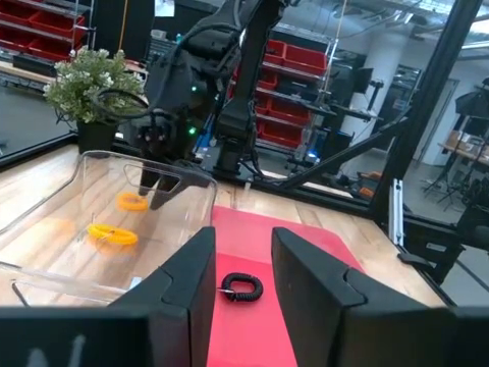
Q1. If the orange spring keychain near (132, 203) started tipping sideways toward the black coiled keychain near (236, 276), which side of the orange spring keychain near (132, 203), right or left as the camera sees it, would need a brace? Answer in JSON.
A1. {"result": "right"}

Q2. To back off from the orange spring keychain near (132, 203), should the gripper head right or left in the camera's view? Answer in JSON.
A2. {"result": "right"}

Q3. If you index the photo as a matrix with rows counted from the top, does the orange spring keychain near (132, 203) sit in an earlier row than the black coiled keychain near (236, 276)? Answer in JSON.
A3. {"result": "yes"}

